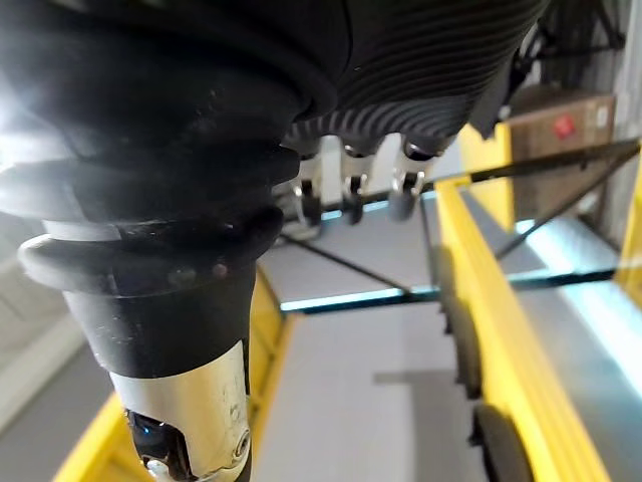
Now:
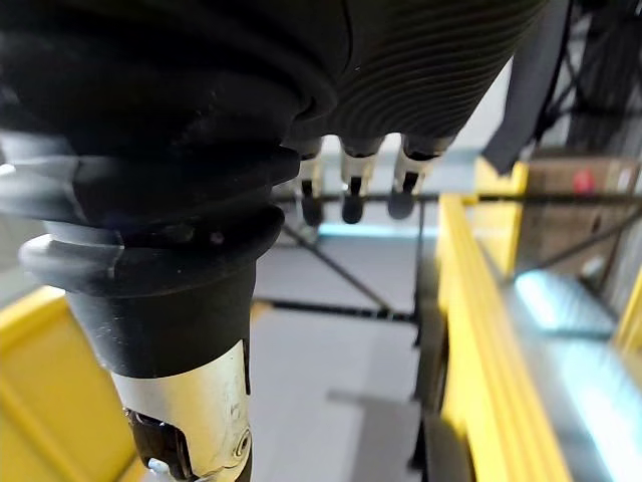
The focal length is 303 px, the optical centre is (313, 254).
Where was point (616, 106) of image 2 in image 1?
[582, 44]
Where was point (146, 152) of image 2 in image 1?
on the gripper
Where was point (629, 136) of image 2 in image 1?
[599, 74]
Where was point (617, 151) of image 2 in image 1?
[590, 90]
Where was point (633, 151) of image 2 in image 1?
[606, 89]
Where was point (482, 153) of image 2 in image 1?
hidden
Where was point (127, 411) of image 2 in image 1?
on the gripper
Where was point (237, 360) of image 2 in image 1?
on the gripper
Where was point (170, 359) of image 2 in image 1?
on the gripper
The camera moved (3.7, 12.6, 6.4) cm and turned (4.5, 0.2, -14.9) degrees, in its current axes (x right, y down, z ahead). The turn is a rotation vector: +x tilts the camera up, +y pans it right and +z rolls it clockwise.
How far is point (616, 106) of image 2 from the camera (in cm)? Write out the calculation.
In image 1: (582, 44)
Lens distortion: too large to triangulate
Depth: about 101.2 cm
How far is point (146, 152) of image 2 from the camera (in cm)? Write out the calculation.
In image 1: it moves with the camera, so can't triangulate
Depth: about 4.8 cm
